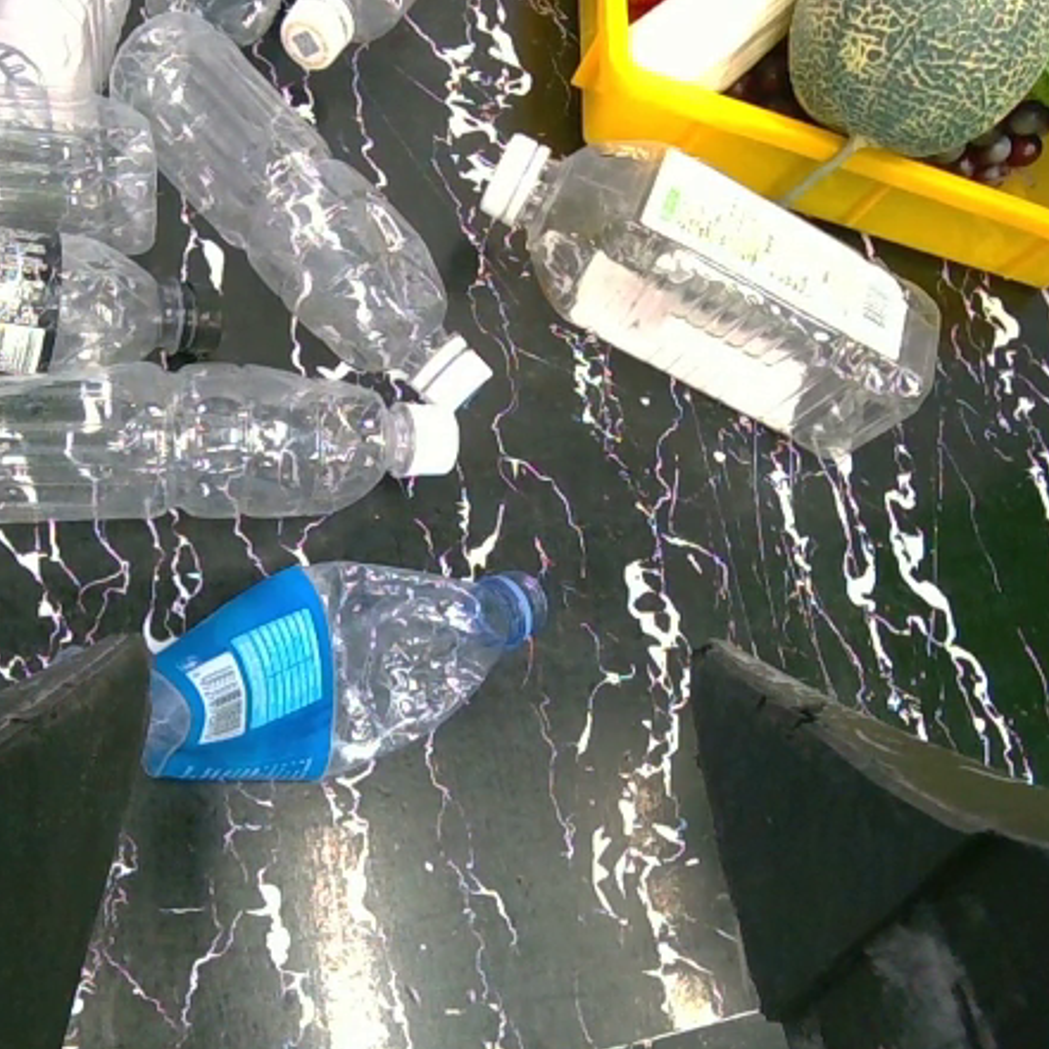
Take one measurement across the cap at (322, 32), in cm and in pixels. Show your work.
Actual size: about 3.1 cm
Endpoints: (291, 8), (344, 48)
Size in pixels = sqrt((344 - 291)^2 + (48 - 8)^2) = 66 px
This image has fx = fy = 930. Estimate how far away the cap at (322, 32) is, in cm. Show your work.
Distance = focal length * actual size / size in pixels = 930 * 3.1 / 66 = 43.7 cm
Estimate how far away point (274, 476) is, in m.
0.362
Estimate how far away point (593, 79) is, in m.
0.501
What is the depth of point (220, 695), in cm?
29.7
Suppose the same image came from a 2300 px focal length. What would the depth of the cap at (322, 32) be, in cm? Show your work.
Distance = focal length * actual size / size in pixels = 2300 * 3.1 / 66 = 108.0 cm
